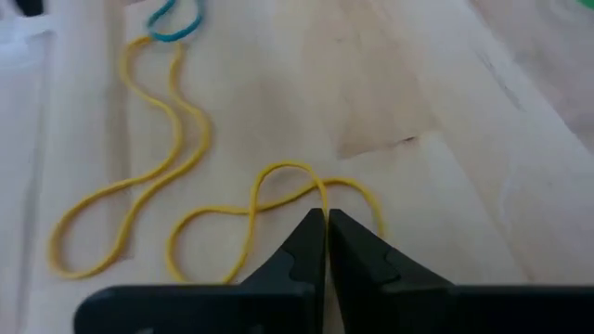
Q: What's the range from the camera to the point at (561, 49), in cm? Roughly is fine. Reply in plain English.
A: The distance from the camera to the point at (561, 49) is 13 centimeters.
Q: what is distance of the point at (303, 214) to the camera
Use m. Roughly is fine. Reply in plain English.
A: Along the camera's viewing axis, the point at (303, 214) is 0.11 meters out.
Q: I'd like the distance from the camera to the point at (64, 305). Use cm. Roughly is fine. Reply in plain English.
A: Measured from the camera, the point at (64, 305) is 11 centimeters away.
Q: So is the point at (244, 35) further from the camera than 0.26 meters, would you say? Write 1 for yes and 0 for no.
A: 0
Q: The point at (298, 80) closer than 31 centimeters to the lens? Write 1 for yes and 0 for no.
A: 1
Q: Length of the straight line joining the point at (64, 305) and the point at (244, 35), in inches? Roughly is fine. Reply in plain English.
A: Straight-line distance, the point at (64, 305) to the point at (244, 35): 6 inches.
